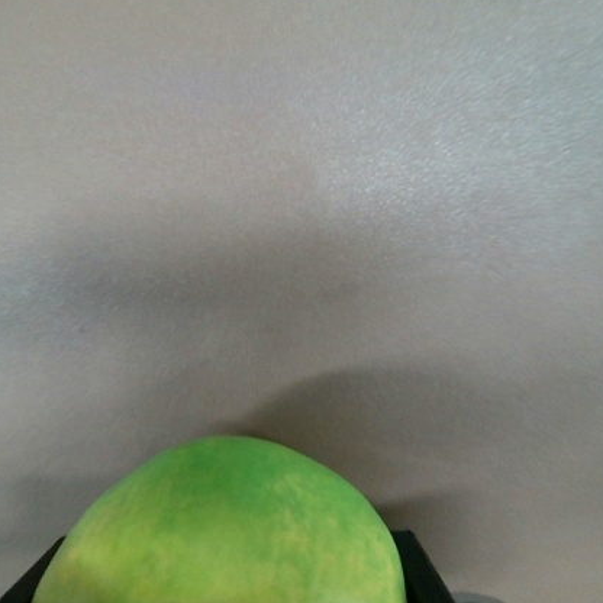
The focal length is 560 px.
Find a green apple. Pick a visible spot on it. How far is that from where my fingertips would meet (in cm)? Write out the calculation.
Where the fingertips would meet: pixel (237, 545), depth ~ 16.4 cm
Green apple: pixel (234, 564), depth ~ 10.2 cm
Forward = object depth - fingertip depth = 10.2 - 16.4 = -6.2 cm
Right of the fingertips ~ 0.3 cm
Down from the fingertips ~ -1.9 cm
Distance = sqrt(forward**2 + right**2 + down**2) = sqrt((-6.2)**2 + 0.3**2 + (-1.9)**2) = 6.5 cm
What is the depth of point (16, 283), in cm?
16.8
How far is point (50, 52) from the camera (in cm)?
15.2
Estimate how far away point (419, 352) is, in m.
0.160
